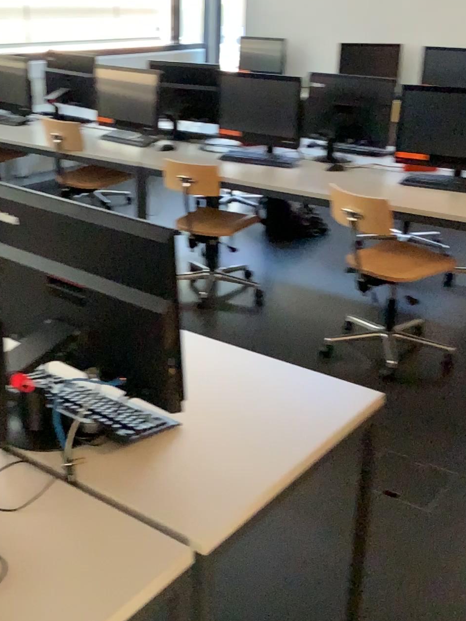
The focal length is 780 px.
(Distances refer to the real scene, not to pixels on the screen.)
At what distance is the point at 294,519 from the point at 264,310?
5.89ft

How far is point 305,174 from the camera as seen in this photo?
4087mm

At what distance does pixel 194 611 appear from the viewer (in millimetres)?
1417

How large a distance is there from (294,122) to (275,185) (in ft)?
2.22

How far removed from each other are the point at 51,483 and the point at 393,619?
46.6 inches

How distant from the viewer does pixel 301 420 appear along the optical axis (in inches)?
68.5

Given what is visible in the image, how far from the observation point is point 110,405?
1617 millimetres

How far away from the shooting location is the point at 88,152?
4558 millimetres

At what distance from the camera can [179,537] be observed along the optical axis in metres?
1.34

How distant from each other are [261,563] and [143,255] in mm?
1252

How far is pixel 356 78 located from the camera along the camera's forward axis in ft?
15.0

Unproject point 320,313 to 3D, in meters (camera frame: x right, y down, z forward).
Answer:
(0.46, 0.02, 4.22)

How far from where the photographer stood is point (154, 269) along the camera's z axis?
1.47 m

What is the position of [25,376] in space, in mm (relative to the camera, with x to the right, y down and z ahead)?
(-416, 132, 1553)

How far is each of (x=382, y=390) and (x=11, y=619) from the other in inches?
100

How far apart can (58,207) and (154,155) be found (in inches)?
116

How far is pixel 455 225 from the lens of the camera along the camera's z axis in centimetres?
357

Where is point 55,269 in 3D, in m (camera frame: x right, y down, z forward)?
(-0.37, -0.09, 1.62)
